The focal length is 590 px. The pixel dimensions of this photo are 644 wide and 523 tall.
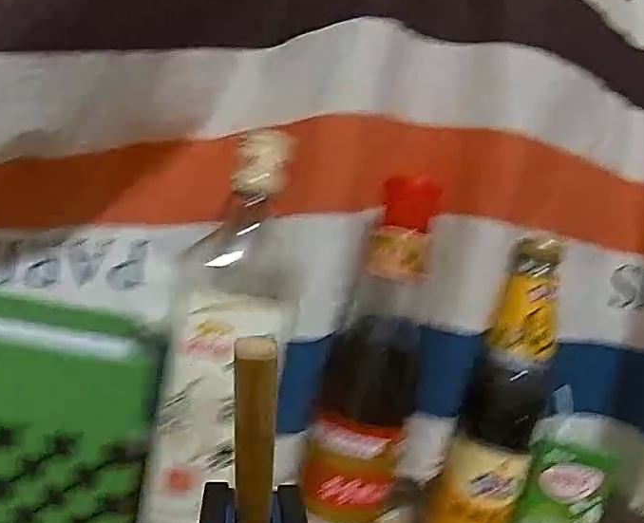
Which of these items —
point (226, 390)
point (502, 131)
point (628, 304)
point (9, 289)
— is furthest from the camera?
point (628, 304)

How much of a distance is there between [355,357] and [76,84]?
23.1cm

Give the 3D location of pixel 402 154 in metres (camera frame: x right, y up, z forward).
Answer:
(0.056, 0.075, 0.399)

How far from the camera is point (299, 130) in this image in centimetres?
36.8

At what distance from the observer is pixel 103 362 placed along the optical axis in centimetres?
23.8

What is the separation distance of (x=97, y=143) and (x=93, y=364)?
0.156 m

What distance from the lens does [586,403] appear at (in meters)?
0.457

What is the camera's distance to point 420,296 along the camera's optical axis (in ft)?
1.225

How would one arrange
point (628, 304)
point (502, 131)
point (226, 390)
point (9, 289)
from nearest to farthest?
point (226, 390)
point (9, 289)
point (502, 131)
point (628, 304)

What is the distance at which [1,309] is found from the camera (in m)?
0.336

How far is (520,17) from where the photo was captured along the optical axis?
15.24 inches

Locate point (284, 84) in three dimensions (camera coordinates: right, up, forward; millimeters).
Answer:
(-23, 120, 384)

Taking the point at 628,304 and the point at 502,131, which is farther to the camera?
the point at 628,304

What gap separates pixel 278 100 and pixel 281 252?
10.6 centimetres

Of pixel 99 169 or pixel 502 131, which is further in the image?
pixel 502 131

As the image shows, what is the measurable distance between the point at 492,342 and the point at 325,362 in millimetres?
120

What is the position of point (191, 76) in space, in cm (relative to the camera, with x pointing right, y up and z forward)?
(-8.2, 12.4, 36.7)

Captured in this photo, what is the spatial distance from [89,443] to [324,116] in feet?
0.780

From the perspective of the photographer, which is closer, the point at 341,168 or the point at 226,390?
the point at 226,390

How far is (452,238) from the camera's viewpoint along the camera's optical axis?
0.402 m

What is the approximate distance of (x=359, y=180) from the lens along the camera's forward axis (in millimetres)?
368

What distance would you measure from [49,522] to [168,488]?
0.085m

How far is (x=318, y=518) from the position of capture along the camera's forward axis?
34.4 centimetres
